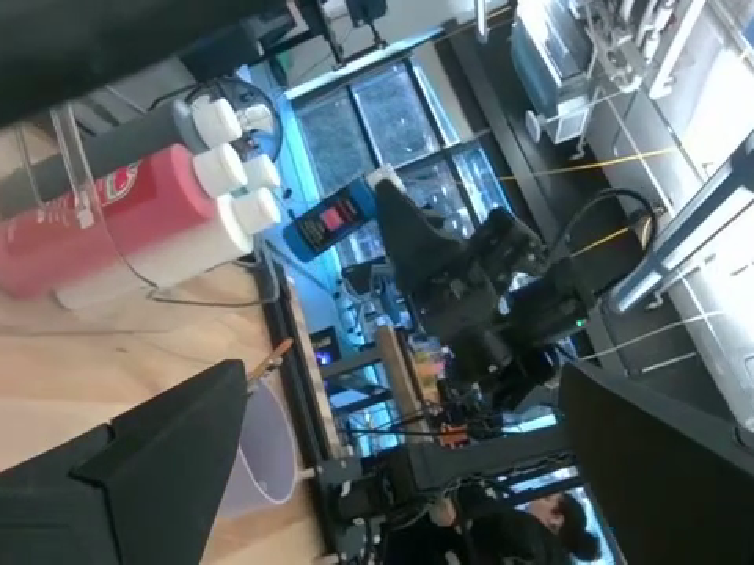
Relative to the bottle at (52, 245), is the gripper on the right or the left in this photo? Answer: right
one word, left or right: which side of the bottle is the white cap at (219, 171) on in the picture? Answer: right
Would a 30 cm forward shift leave the gripper's fingertips short of the white cap at (219, 171)? Answer: no
The gripper should steer clear of the white cap at (219, 171). Does that mean moving down or up in the image? Answer: down
